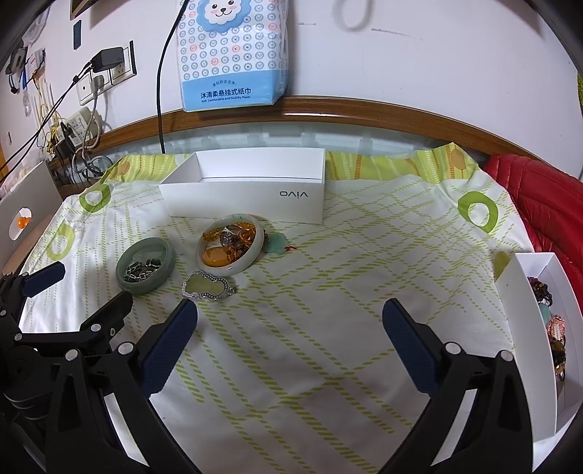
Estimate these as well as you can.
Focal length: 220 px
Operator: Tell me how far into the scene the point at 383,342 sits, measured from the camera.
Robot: 133 mm.
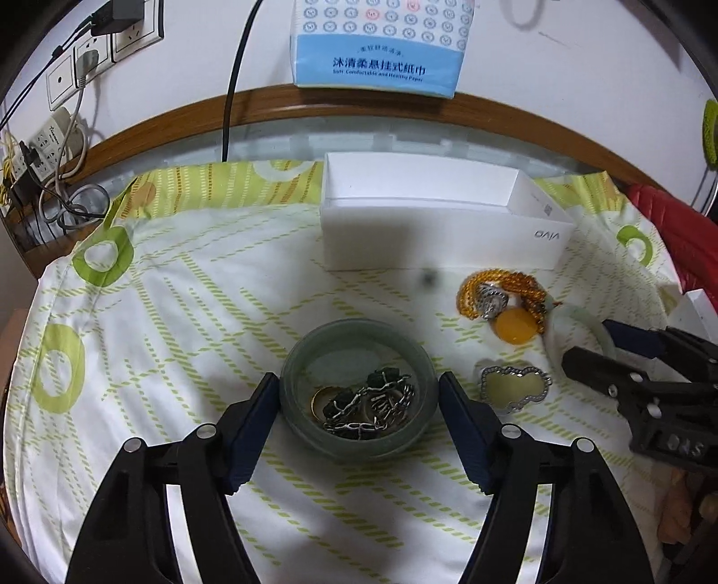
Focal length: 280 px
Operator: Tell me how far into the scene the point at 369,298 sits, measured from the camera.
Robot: 160 mm.
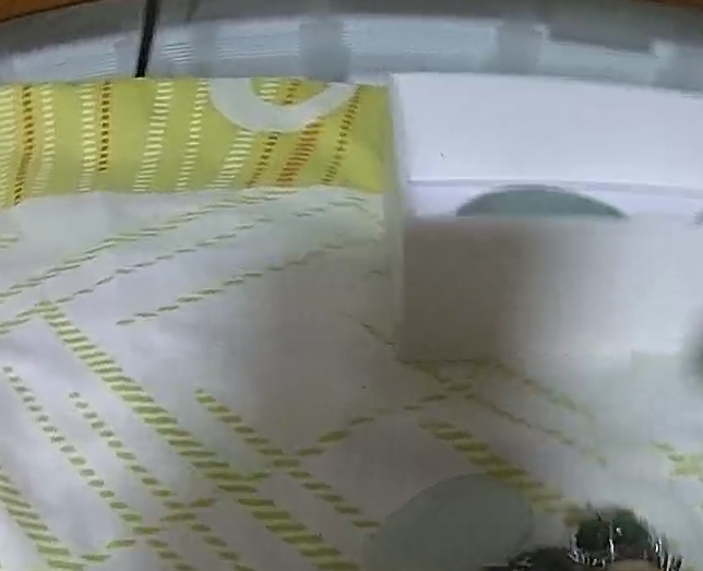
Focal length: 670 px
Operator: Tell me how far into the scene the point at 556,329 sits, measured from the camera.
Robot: 172 mm.
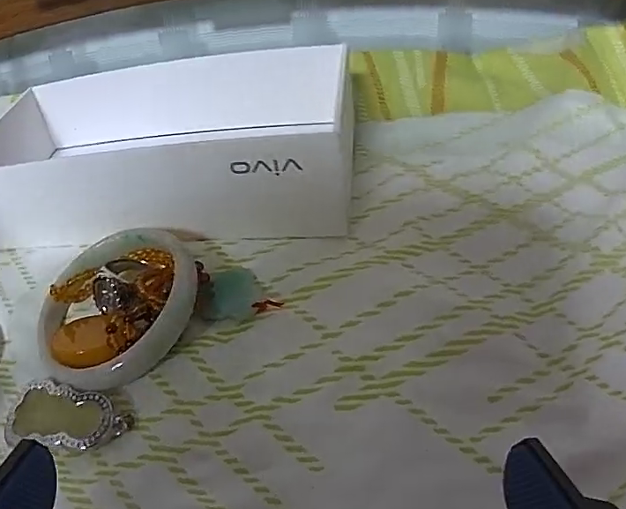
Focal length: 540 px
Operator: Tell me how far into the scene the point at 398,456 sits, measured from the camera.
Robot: 144 mm.
